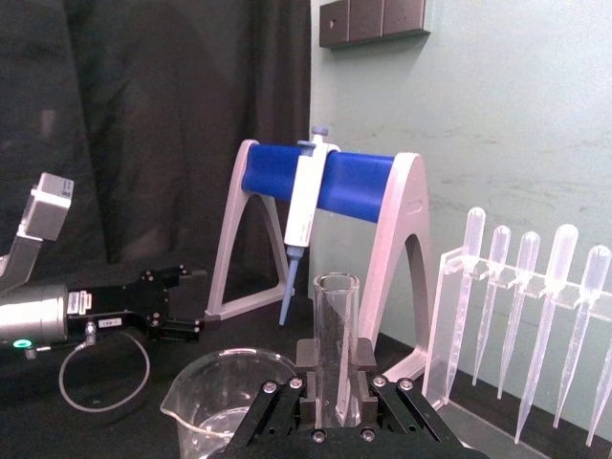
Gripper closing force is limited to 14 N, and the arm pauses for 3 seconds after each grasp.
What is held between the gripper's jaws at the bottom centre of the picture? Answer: A clear glass tube
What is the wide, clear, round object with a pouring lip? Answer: It is a glass beaker.
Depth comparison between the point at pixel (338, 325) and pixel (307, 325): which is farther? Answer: pixel (307, 325)
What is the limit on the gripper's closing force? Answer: 14 N
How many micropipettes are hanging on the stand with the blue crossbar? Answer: One
